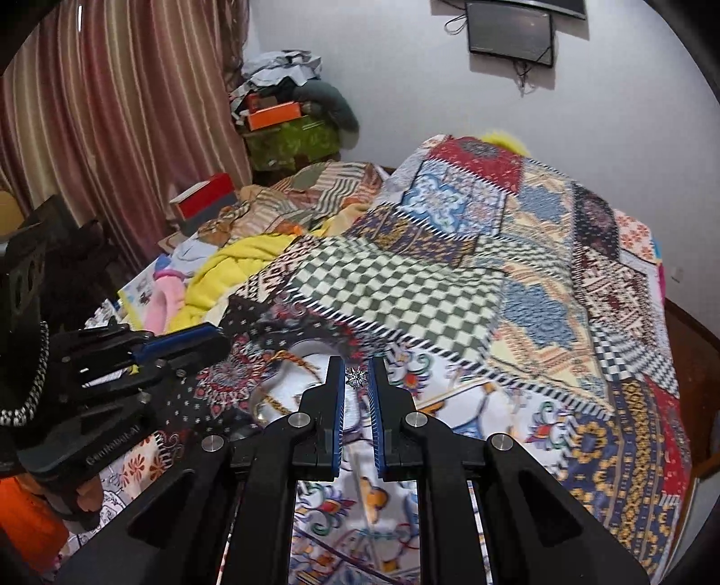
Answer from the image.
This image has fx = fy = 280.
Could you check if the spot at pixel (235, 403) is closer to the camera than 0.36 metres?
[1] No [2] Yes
2
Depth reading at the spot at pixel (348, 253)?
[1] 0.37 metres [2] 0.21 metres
1
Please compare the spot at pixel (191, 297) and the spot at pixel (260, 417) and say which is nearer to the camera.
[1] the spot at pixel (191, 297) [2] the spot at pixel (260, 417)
2
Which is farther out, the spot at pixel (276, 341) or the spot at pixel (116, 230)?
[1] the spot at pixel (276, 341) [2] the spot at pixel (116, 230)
2
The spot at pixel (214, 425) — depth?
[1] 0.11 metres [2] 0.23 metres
2
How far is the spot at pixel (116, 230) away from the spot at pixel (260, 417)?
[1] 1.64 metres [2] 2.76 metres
1
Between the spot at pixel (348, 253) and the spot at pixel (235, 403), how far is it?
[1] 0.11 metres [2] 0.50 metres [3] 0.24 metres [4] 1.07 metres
3
